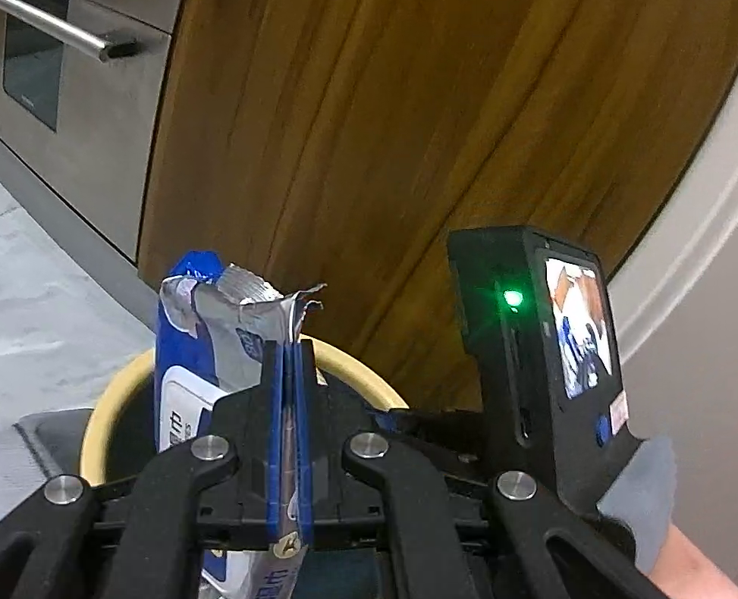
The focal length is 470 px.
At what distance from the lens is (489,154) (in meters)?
0.319

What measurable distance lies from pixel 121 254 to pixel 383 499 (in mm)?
612

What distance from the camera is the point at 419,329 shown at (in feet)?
1.375

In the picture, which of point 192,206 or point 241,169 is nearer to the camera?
point 241,169

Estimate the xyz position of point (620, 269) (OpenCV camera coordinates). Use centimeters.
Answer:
(18.6, -1.6, 30.9)

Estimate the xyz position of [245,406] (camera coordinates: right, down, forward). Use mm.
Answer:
(-26, 23, 96)

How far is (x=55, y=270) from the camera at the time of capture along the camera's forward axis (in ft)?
2.041

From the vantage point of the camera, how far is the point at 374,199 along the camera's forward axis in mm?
376

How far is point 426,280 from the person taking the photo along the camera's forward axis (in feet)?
1.287

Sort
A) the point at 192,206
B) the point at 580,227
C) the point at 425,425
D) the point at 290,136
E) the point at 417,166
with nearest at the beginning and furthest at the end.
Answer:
the point at 425,425
the point at 580,227
the point at 417,166
the point at 290,136
the point at 192,206

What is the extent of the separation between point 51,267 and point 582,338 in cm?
75.2

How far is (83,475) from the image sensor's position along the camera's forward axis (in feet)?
0.767

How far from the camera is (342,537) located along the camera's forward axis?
0.072 m

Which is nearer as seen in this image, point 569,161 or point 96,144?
point 569,161

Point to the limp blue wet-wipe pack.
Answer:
(207, 344)

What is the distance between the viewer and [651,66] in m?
0.240

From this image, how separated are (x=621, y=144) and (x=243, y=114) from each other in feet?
1.033

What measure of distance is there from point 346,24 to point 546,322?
28.9 cm
